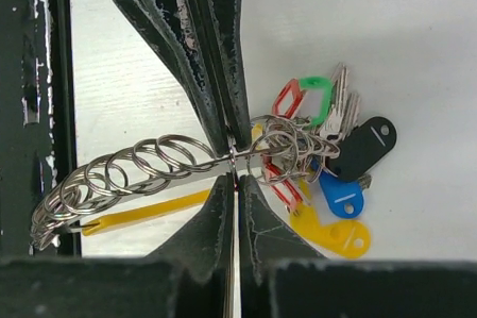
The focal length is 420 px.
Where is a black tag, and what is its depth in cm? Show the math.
Pixel: (369, 140)
Opposite edges: (335, 174), (391, 122)
Span in pixels = sqrt((391 - 335)**2 + (174 - 122)**2) = 76 px
Real span ~ 4.5 cm
Depth = focal length * real span / span in pixels = 420 * 4.5 / 76 = 24.9 cm
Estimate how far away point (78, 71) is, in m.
0.269
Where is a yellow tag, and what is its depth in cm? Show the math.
Pixel: (345, 238)
Opposite edges: (290, 218), (368, 245)
Span in pixels = sqrt((368 - 290)**2 + (245 - 218)**2) = 83 px
Real span ~ 4.7 cm
Depth = focal length * real span / span in pixels = 420 * 4.7 / 83 = 23.8 cm
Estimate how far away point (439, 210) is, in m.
0.236
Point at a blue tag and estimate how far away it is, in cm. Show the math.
Pixel: (343, 196)
Opposite edges: (322, 190), (363, 205)
Span in pixels = sqrt((363 - 322)**2 + (205 - 190)**2) = 44 px
Real span ~ 2.4 cm
Depth = focal length * real span / span in pixels = 420 * 2.4 / 44 = 22.9 cm
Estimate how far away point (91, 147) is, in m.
0.263
